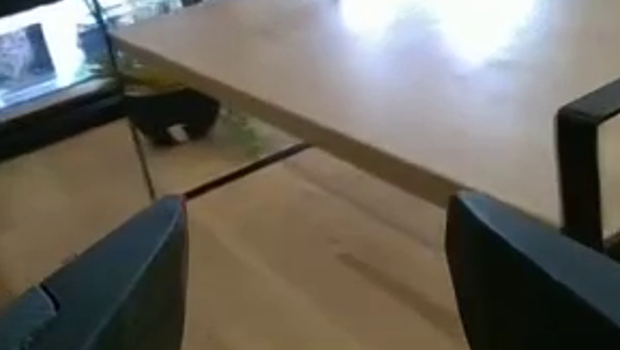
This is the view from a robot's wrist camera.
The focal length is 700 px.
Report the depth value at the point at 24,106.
31.5 inches from the camera.
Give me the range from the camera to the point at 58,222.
It's 22.0 inches away.
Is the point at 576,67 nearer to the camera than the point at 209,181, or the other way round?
Looks like the point at 576,67.
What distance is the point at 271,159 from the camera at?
Around 23.4 inches.
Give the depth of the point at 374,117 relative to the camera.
About 10.3 inches from the camera.
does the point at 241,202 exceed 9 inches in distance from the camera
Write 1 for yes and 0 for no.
1
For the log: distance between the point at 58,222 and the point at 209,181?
Estimated: 5.0 inches.
